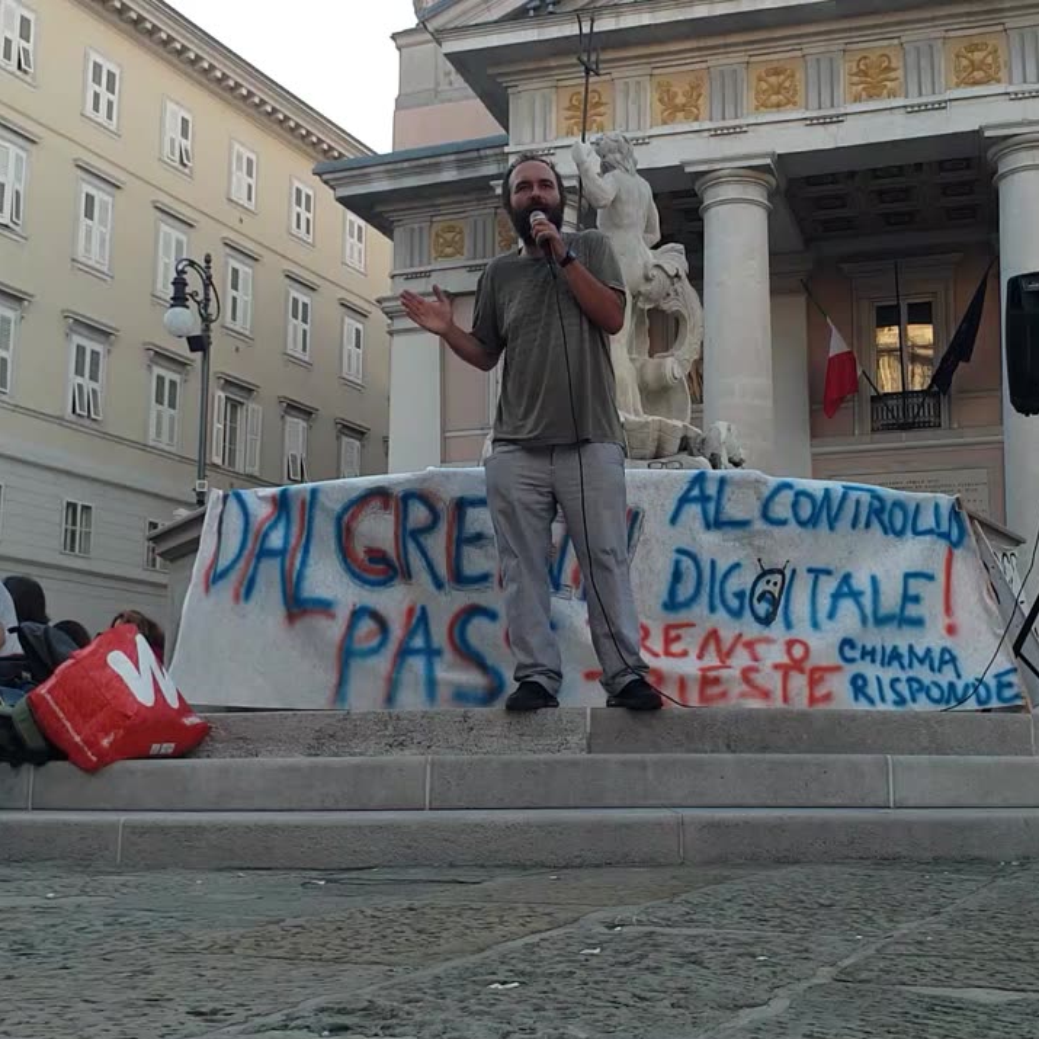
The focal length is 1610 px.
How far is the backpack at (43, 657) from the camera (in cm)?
683.6
